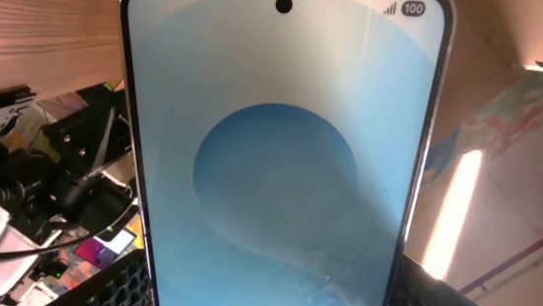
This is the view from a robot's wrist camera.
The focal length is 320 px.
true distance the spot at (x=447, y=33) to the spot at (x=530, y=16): 84.9 cm.
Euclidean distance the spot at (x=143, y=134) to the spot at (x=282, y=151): 3.3 cm.
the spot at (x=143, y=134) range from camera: 7.7 cm.
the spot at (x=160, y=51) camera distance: 7.0 cm.
